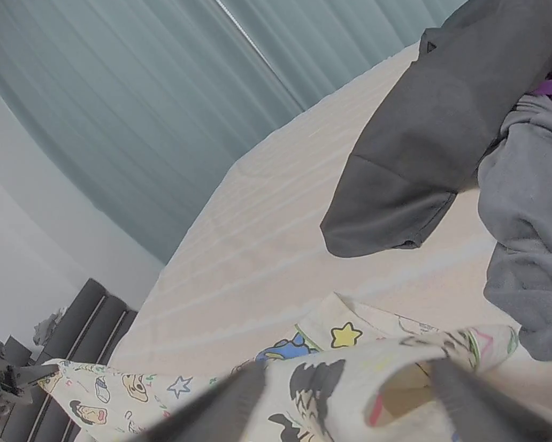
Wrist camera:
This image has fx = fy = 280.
is pixel x=500, y=227 more distant from the lens than pixel x=296, y=1
Answer in JSON. -> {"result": false}
is pixel x=464, y=150 more distant from the lens than pixel x=487, y=203
Answer in JSON. -> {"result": true}
is pixel x=140, y=238 more distant from the lens than pixel x=399, y=98
Answer in JSON. -> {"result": true}
From the camera, how far is pixel x=106, y=342? (in m) A rough figure will do. Answer in JSON. -> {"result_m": 1.64}
